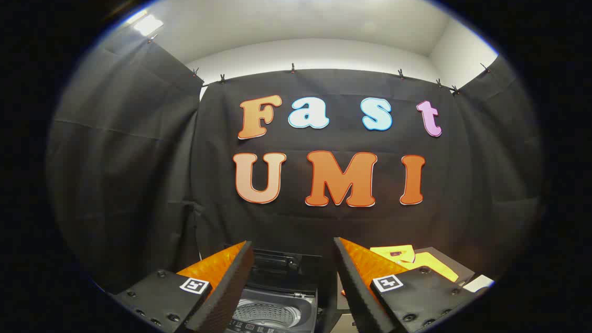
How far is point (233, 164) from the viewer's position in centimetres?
100.9

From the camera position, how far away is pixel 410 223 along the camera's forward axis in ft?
2.48

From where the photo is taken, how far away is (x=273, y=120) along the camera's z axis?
1.02m

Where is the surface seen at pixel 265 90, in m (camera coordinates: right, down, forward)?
(-0.220, -0.623, 1.086)

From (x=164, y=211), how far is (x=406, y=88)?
185.2 cm

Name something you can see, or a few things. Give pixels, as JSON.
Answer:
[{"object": "washing machine", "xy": [273, 318]}, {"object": "clothes", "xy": [418, 260]}]

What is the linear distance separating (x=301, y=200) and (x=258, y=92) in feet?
2.98

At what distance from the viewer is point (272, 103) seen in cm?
104.8

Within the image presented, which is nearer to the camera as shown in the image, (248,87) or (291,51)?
(248,87)

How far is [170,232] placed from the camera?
28.35 inches

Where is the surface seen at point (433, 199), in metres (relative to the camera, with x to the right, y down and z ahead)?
(0.847, 0.229, 0.750)

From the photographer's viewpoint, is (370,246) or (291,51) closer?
(370,246)

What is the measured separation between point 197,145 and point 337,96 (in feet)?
3.34

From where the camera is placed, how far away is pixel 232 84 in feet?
3.82

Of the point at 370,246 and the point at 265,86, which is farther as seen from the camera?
the point at 265,86

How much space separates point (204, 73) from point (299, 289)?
3.90 metres

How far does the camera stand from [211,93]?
111.4 cm

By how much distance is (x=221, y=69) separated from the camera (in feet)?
7.87
